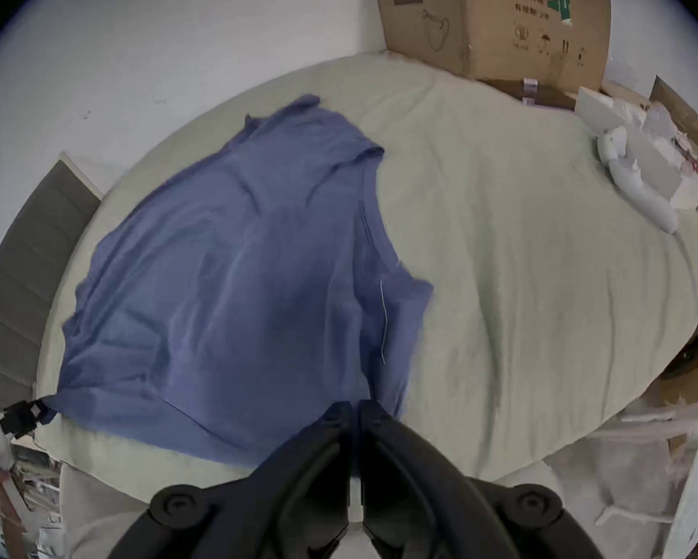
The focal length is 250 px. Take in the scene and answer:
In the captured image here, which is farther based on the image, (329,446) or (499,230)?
(499,230)

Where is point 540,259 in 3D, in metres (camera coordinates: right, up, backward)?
(0.159, 0.020, -0.166)

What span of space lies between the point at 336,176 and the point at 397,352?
19.8cm

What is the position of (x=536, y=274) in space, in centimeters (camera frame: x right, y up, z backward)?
(14.9, 0.7, -16.1)

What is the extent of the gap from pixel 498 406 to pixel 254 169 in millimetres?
375

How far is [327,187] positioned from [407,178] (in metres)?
0.084

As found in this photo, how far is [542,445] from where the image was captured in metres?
0.103

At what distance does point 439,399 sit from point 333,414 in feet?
0.278

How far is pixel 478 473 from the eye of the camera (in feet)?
0.352

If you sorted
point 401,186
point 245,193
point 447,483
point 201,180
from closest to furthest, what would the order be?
1. point 447,483
2. point 401,186
3. point 245,193
4. point 201,180

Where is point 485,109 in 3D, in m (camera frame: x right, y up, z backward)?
(0.217, 0.281, -0.304)

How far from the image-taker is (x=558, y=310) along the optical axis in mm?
143

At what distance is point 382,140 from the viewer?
0.947 feet

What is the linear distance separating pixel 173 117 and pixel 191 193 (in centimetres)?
85.0

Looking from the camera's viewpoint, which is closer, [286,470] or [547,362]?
[286,470]

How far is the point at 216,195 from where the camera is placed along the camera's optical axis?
305mm

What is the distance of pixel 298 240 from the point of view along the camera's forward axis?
0.726ft

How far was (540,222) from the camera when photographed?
183mm

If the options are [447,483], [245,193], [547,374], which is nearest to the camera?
[447,483]

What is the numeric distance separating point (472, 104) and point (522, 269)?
331 millimetres

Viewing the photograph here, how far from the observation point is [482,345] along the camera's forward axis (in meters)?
0.147

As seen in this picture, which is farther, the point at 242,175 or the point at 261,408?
the point at 242,175

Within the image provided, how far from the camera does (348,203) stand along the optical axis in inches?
9.21
